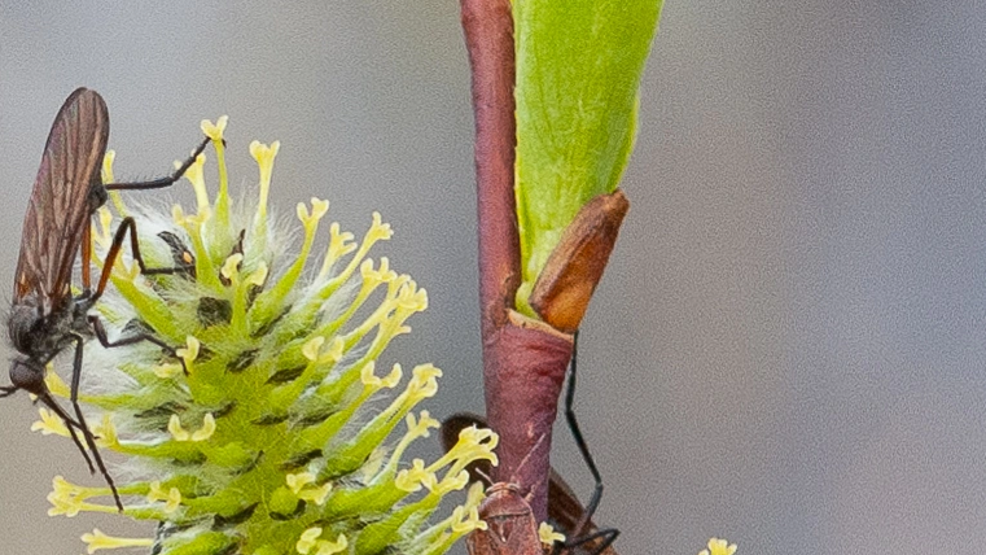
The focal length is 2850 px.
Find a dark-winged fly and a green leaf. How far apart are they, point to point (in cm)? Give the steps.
Dark-winged fly: at (57, 253), depth ≈ 8.9 cm
Green leaf: at (586, 40), depth ≈ 8.1 cm
Gap in the image plane ≈ 1.6 cm
Depth gap = 8.9 - 8.1 = 0.8 cm
Distance = √(gap in the image plane² + depth gap²) = √(1.6² + 0.8²) = 1.8 cm
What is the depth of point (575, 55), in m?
0.08
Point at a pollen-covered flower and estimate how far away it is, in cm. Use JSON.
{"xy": [268, 463], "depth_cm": 8.3}
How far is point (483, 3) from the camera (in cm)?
8.5
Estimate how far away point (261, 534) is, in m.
0.08
